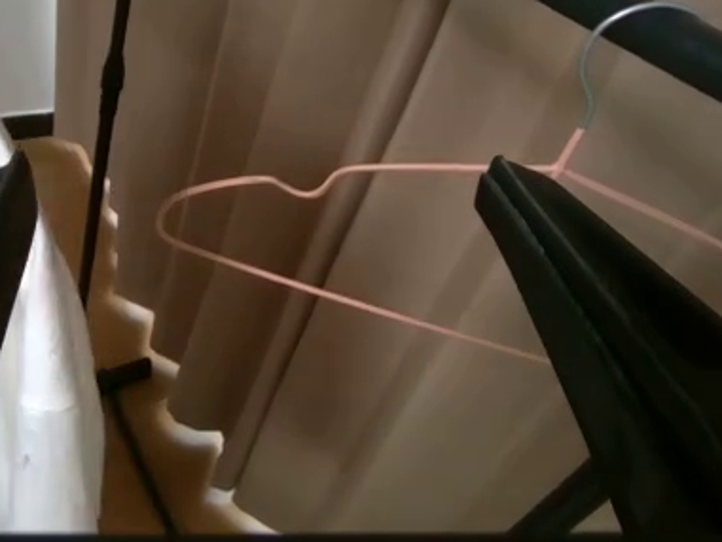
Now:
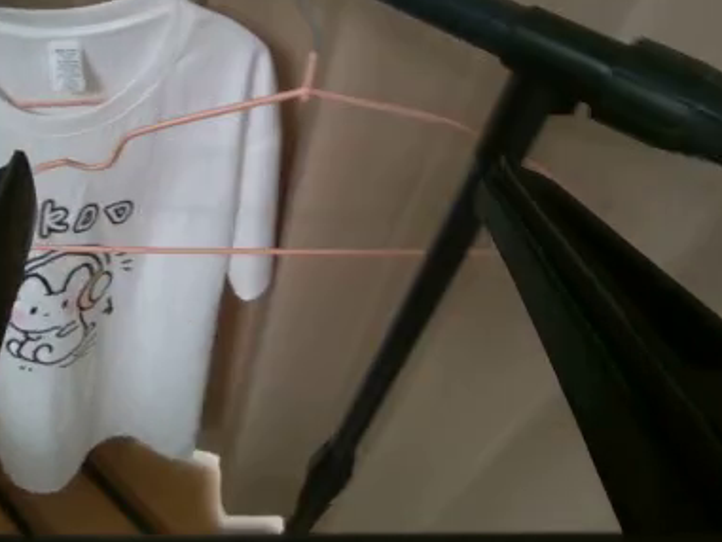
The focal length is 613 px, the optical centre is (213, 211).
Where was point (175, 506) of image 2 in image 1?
out of view
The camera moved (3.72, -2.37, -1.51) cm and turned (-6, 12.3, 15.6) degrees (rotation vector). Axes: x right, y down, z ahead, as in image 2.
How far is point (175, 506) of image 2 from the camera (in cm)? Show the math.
In image 1: out of view, so can't triangulate
Estimated depth ≈ 122.3 cm
